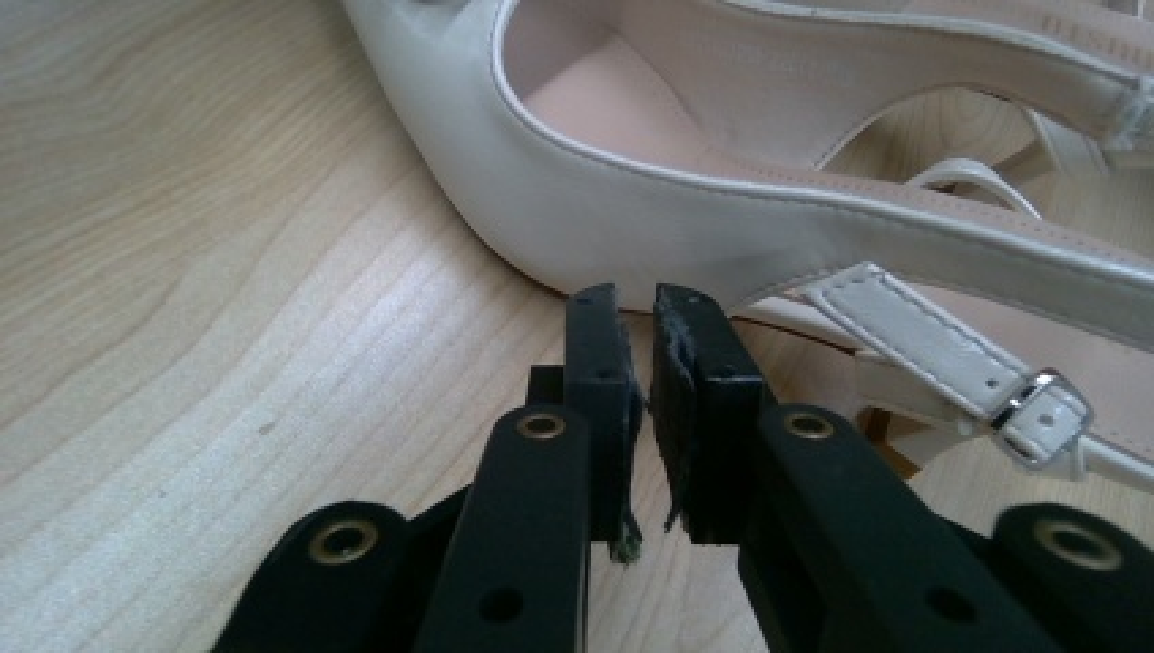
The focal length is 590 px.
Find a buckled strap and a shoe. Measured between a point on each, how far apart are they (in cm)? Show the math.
Buckled strap: at (1027, 401), depth ≈ 8.0 cm
Shoe: at (627, 126), depth ≈ 16.6 cm
Difference in the image plane ≈ 8.2 cm
Depth difference = 16.6 - 8.0 = 8.6 cm
Distance = √(difference in the image plane² + depth difference²) = √(8.2² + 8.6²) = 11.9 cm
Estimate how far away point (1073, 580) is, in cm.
5.2
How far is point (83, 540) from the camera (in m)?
0.100
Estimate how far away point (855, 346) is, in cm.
11.1
